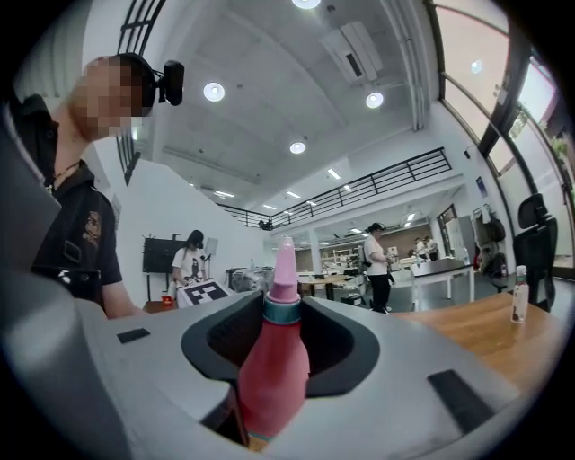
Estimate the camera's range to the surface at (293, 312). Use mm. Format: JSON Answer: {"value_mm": 82}
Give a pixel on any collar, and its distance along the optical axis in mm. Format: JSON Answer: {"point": [281, 311], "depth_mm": 81}
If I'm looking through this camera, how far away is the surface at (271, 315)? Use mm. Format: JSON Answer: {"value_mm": 82}
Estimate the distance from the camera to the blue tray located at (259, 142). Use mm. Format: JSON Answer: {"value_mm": null}
